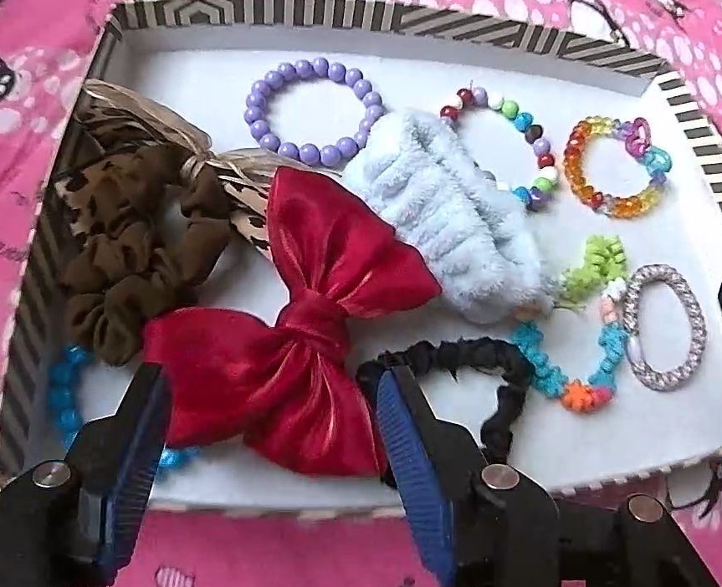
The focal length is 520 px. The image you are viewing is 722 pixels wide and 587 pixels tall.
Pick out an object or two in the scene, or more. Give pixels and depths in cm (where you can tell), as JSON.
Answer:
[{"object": "red bow", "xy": [288, 338], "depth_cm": 16.5}, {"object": "fluffy pale-blue band", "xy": [447, 204]}, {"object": "purple bead bracelet", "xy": [313, 112]}, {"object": "tray", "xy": [714, 170]}, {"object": "black scrunchie", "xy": [453, 361], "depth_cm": 18.7}, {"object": "brown scrunchie", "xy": [133, 254], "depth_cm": 16.5}]

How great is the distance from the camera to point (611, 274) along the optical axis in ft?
0.732

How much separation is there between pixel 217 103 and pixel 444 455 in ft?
0.667

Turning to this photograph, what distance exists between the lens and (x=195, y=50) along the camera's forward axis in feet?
0.791

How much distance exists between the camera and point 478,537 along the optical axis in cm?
7.4

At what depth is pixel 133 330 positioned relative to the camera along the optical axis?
0.513 ft

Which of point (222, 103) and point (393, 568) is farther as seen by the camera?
point (222, 103)

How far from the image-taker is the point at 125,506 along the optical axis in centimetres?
7.5

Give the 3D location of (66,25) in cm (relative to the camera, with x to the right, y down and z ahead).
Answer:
(-16.2, -15.2, 22.8)

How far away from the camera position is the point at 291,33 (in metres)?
0.242

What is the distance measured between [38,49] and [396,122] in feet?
0.671

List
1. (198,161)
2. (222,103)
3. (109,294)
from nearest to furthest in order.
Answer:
1. (109,294)
2. (198,161)
3. (222,103)

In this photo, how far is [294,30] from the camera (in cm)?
24.0

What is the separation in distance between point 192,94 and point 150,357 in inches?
5.58

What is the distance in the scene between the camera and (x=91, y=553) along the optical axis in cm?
6.2

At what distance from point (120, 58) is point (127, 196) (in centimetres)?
10.6

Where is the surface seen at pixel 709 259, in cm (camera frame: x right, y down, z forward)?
(19.9, -1.5, 24.3)

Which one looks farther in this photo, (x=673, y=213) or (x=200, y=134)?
(x=673, y=213)
